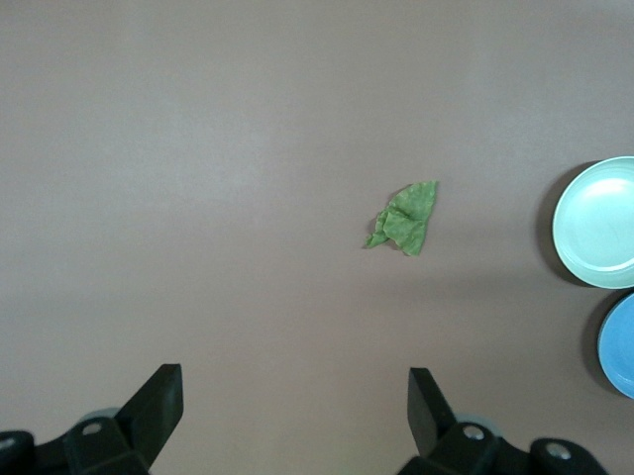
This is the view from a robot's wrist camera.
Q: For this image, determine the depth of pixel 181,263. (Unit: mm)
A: 622
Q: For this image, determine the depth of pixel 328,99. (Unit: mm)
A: 578
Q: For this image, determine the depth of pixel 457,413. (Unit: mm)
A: 642
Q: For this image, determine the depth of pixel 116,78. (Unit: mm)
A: 584
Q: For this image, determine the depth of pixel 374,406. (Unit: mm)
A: 645
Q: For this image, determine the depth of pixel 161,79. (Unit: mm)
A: 582
